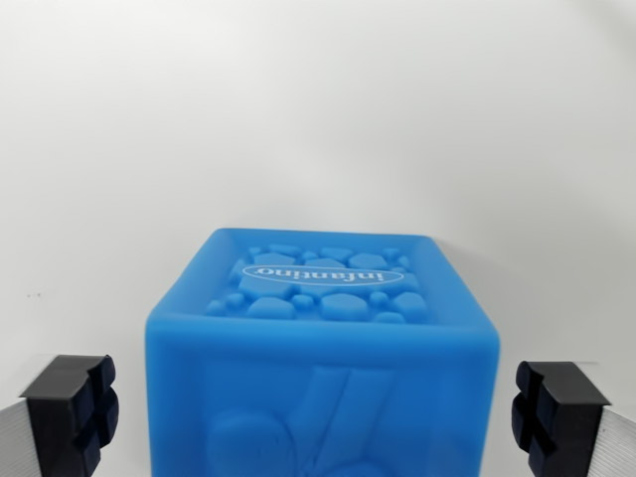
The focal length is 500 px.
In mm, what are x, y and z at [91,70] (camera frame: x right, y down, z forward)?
(-52, -38, 114)

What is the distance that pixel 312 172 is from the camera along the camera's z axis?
0.121 m

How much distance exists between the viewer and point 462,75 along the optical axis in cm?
11.5

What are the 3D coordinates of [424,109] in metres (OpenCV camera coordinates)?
(0.023, -0.030, 0.117)

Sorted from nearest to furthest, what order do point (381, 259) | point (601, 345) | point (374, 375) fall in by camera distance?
point (374, 375), point (381, 259), point (601, 345)

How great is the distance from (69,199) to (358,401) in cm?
8.6

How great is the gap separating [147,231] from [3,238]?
1.38 inches

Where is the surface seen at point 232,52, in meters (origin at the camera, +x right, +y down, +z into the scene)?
(-0.021, -0.042, 0.113)

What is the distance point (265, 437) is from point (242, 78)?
7.7 cm

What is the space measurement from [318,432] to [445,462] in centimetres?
2.2

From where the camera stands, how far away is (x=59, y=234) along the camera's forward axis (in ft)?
0.406

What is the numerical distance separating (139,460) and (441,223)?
10.6 cm

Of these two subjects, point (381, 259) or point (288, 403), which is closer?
point (288, 403)

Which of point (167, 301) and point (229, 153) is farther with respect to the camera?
point (229, 153)

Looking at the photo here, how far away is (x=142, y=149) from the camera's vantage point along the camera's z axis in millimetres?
119

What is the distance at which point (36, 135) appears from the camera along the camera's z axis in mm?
117

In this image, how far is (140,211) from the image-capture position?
12.3 centimetres

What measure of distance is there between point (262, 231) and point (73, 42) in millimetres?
59

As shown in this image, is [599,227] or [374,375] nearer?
[374,375]

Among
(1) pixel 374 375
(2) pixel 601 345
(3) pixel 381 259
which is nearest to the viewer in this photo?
(1) pixel 374 375

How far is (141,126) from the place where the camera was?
0.385 feet

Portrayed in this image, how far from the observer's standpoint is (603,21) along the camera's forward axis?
11.3 centimetres

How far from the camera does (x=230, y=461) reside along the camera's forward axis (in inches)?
3.31
